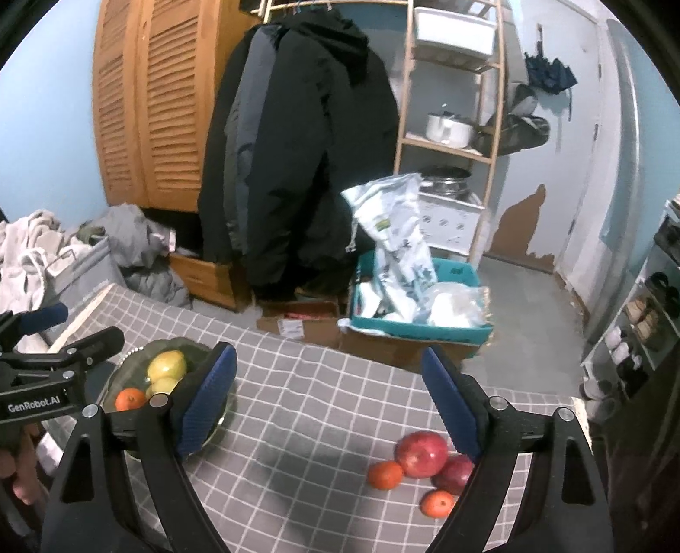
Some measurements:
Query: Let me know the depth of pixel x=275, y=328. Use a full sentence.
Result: In this image, the depth of pixel x=275, y=328 is roughly 0.813 meters.
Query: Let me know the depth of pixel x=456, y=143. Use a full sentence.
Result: In this image, the depth of pixel x=456, y=143 is roughly 0.672 meters.
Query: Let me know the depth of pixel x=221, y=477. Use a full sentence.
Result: In this image, the depth of pixel x=221, y=477 is roughly 0.261 meters.
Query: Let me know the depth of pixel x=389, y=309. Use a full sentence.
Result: In this image, the depth of pixel x=389, y=309 is roughly 0.655 meters.
